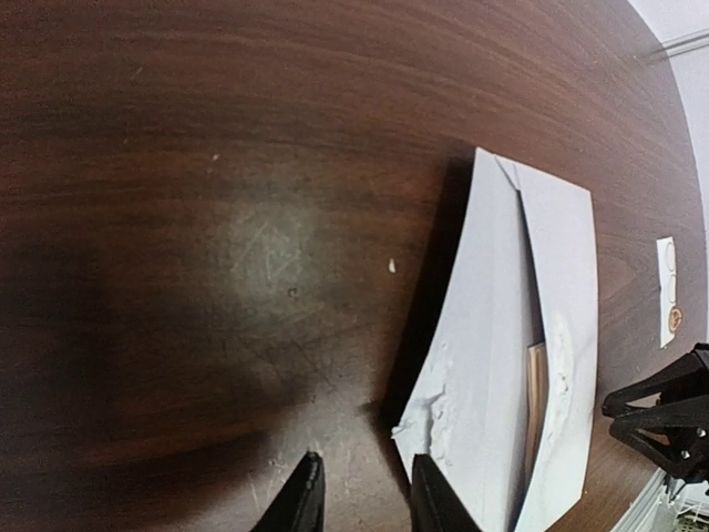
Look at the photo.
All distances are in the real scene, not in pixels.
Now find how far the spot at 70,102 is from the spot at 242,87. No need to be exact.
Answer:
6 centimeters
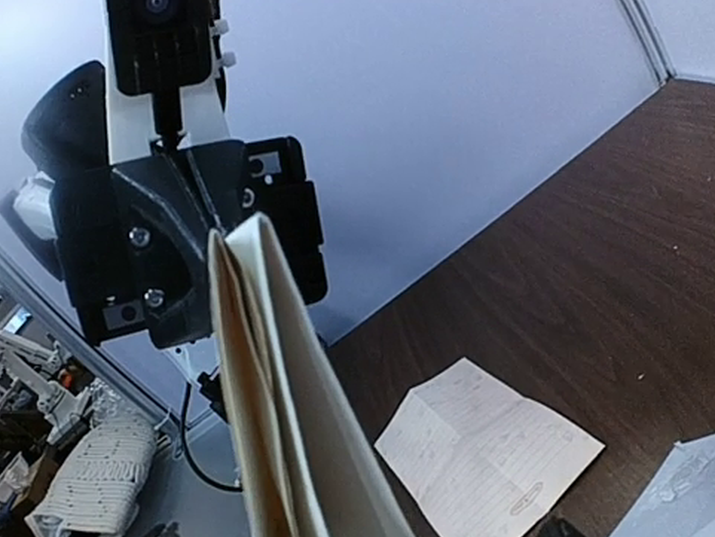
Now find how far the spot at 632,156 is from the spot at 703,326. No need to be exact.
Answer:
31 centimeters
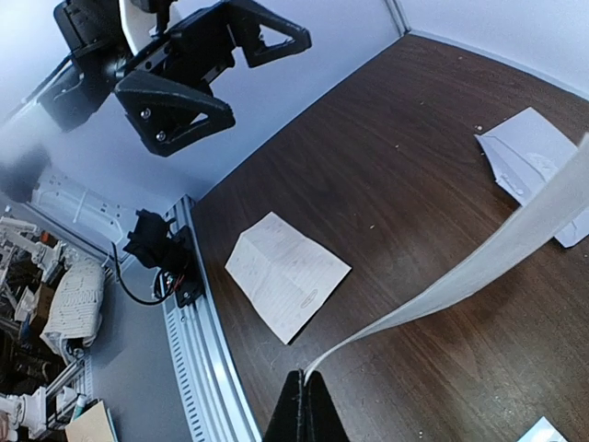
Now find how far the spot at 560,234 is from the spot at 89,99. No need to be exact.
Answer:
53 centimeters
